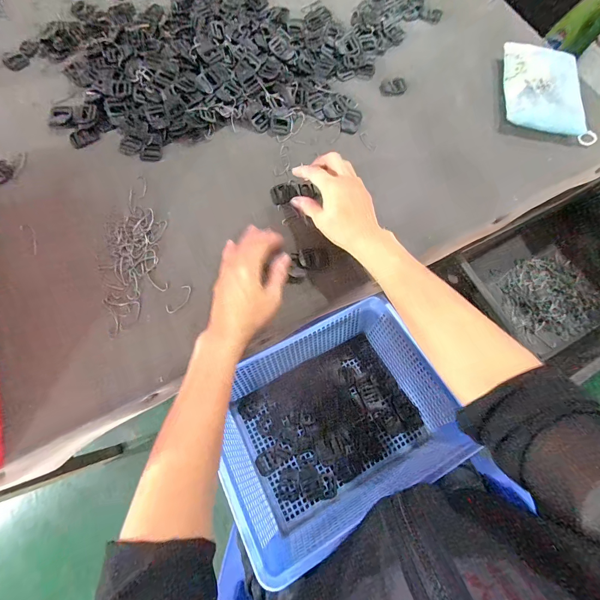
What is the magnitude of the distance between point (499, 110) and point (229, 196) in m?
0.450

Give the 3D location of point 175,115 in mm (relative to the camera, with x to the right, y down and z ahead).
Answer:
(-179, -266, 447)

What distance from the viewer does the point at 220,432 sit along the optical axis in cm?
29.6

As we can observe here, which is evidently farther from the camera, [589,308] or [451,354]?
[589,308]

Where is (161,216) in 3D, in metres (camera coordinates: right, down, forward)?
(-0.184, -0.111, 0.411)

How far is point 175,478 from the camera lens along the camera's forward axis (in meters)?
0.258

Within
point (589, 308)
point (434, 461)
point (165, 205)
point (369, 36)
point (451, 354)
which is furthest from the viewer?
point (589, 308)

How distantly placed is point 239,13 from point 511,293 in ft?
2.240

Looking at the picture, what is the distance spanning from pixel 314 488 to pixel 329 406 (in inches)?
4.39

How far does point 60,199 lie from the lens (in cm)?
41.1

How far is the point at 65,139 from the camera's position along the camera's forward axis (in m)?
0.446

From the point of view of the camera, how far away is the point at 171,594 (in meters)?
0.232

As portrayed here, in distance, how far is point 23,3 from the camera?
0.511m

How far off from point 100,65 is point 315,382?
1.918 feet

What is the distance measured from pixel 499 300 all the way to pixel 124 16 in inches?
32.19

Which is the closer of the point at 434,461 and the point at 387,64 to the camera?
the point at 434,461

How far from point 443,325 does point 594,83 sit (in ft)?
5.484

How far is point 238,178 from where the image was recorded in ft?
1.448

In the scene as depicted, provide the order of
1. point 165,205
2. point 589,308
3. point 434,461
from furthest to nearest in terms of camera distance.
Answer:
point 589,308, point 165,205, point 434,461

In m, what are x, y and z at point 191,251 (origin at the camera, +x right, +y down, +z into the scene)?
(-0.140, -0.062, 0.399)

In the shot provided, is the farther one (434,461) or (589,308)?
(589,308)

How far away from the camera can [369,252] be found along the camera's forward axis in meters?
0.344

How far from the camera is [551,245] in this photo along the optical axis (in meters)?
0.648
